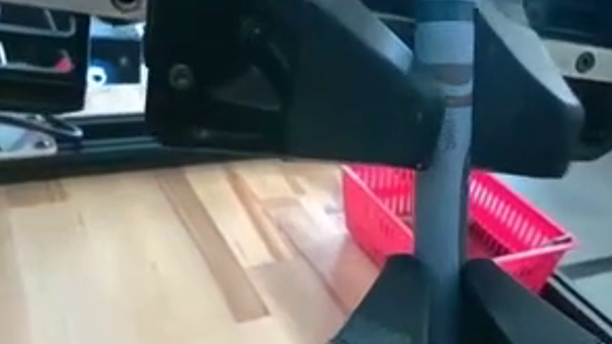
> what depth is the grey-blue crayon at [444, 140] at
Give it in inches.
3.8 inches
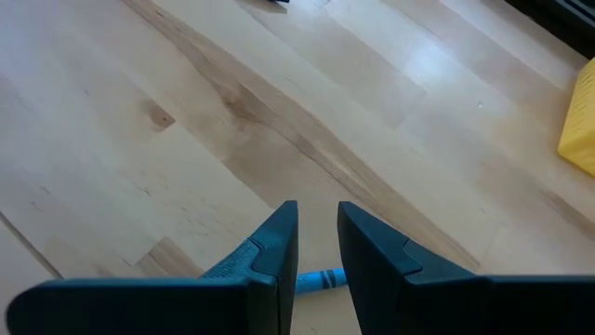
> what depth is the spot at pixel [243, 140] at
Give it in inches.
6.7 inches
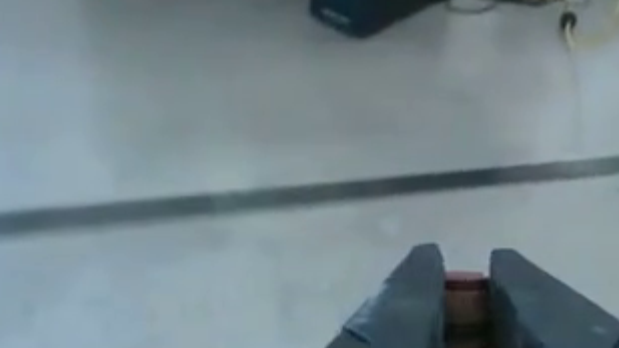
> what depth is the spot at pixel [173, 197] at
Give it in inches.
61.6 inches
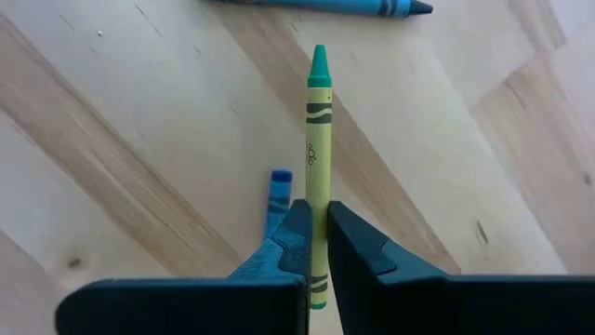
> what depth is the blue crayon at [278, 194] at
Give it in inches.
4.8 inches
